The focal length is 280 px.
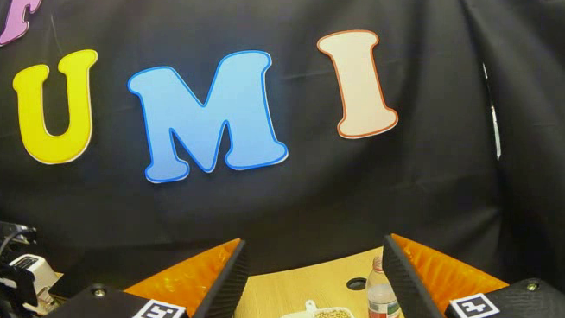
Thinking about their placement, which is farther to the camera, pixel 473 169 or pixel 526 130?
pixel 473 169

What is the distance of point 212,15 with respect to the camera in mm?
562

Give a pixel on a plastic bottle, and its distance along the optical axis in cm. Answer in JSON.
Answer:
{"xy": [383, 304], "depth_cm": 37.7}

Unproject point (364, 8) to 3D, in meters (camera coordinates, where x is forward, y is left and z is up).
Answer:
(0.591, -0.207, 0.440)

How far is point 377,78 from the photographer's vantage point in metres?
0.620

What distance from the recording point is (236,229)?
655mm

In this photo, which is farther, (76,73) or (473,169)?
(473,169)

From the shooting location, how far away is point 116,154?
59.0 centimetres

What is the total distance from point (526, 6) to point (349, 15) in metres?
0.487

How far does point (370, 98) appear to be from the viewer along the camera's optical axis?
62.7cm

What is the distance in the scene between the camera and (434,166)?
65.6 cm

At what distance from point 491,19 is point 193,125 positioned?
838 mm

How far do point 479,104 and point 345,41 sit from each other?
1.442 ft

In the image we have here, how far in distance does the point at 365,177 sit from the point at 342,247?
0.226 metres

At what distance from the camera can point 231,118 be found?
612 mm

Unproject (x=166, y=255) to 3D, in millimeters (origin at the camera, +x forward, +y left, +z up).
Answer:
(644, 307, -294)

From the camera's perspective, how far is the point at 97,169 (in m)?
0.587
